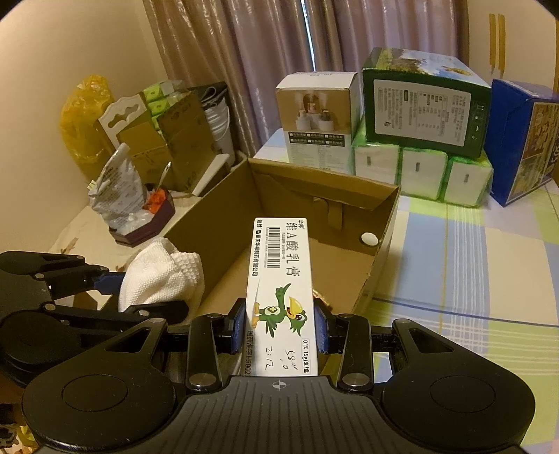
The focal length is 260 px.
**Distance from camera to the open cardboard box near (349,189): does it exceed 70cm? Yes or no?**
No

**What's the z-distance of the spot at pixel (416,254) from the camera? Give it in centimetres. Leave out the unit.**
35.1

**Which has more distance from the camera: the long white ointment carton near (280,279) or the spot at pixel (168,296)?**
spot at pixel (168,296)

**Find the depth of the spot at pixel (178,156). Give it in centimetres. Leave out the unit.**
106.1

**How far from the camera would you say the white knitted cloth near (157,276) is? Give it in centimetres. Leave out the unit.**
17.0

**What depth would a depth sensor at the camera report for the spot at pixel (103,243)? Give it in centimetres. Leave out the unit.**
99.2

